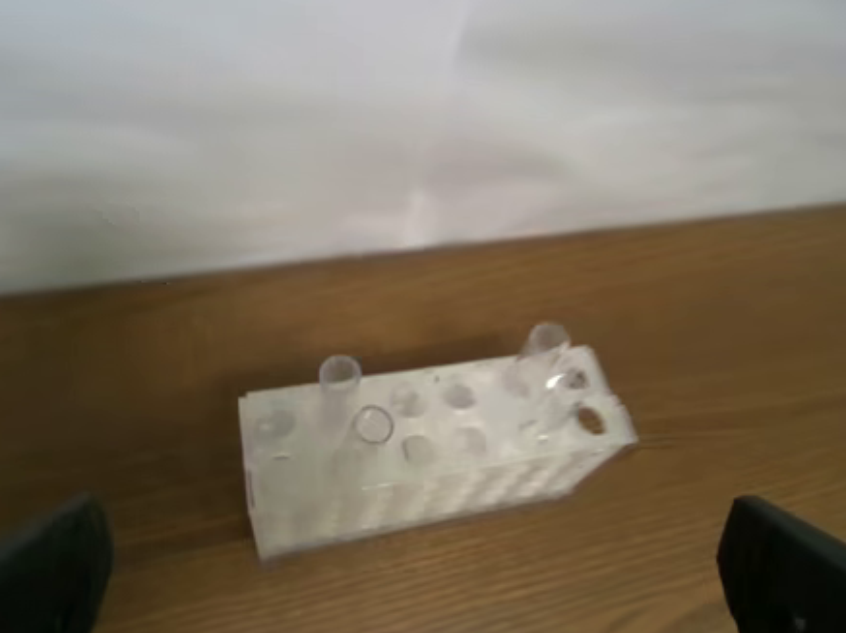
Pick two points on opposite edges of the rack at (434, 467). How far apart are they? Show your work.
Actual span ≈ 17.8 cm
Edges: (245, 470), (612, 391)
Apparent span = √((612 - 245)² + (470 - 391)²) = 375 px
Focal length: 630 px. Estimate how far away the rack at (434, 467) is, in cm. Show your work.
Depth = focal length × actual span / apparent span = 630 × 17.8 / 375 = 29.9 cm
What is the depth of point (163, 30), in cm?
27.8
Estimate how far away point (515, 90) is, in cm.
36.0
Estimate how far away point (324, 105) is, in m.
0.335
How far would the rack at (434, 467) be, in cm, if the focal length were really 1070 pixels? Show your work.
Depth = focal length × actual span / apparent span = 1070 × 17.8 / 375 = 50.8 cm
